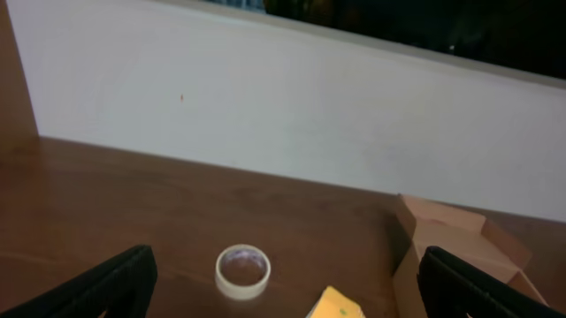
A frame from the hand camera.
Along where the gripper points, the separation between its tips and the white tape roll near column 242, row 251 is 32 centimetres.
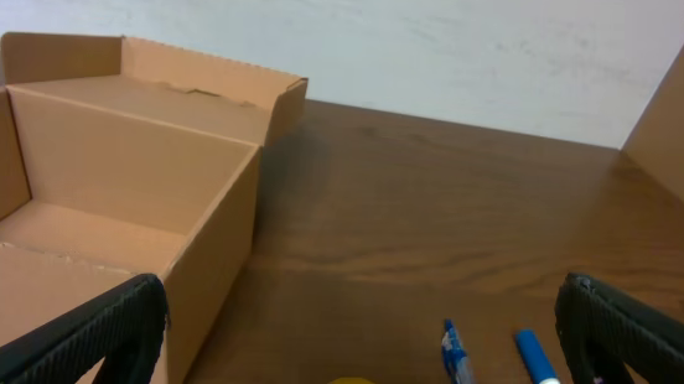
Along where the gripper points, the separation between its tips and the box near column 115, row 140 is 20 centimetres.
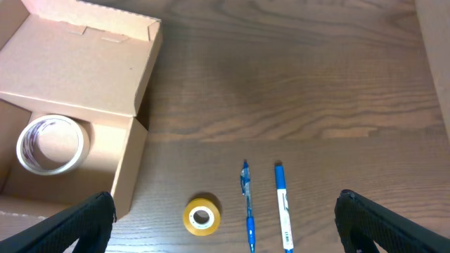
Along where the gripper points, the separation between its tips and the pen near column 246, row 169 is 25 centimetres.
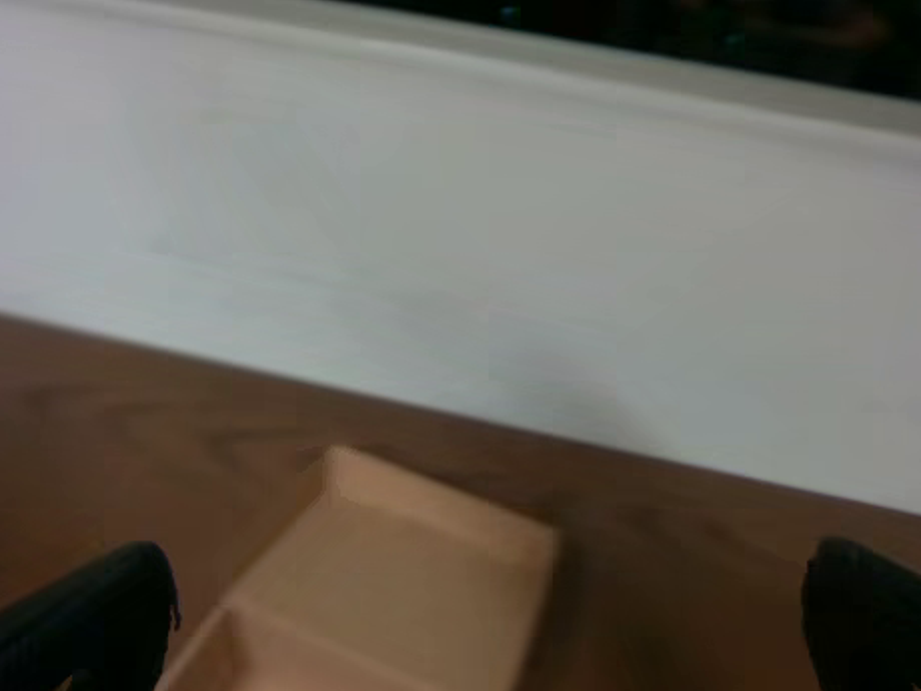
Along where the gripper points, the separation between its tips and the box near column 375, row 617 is 25 centimetres.
